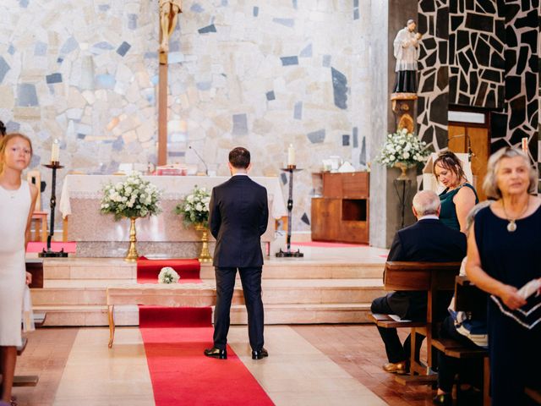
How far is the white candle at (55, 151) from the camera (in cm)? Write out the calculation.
Opposite edges: (55, 138), (55, 162)
Real size ≈ 28.9 cm
Size in the image = 162 - 138 = 24 px
Focal length ≈ 710 px
Depth = focal length · real size / size in the image = 710 · 28.9 / 24 = 855.0 cm
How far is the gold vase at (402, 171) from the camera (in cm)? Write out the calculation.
Opposite edges: (401, 162), (401, 180)
Real size ≈ 27.5 cm
Size in the image = 180 - 162 = 18 px
Depth = focal length · real size / size in the image = 710 · 27.5 / 18 = 1084.7 cm
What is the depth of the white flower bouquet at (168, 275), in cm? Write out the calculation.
Opposite edges: (157, 276), (180, 276)
Real size ≈ 21.2 cm
Size in the image = 180 - 157 = 23 px
Depth = focal length · real size / size in the image = 710 · 21.2 / 23 = 654.4 cm
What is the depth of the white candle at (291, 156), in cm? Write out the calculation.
Opposite edges: (291, 143), (291, 166)
Real size ≈ 29.0 cm
Size in the image = 166 - 143 = 23 px
Depth = focal length · real size / size in the image = 710 · 29.0 / 23 = 895.2 cm
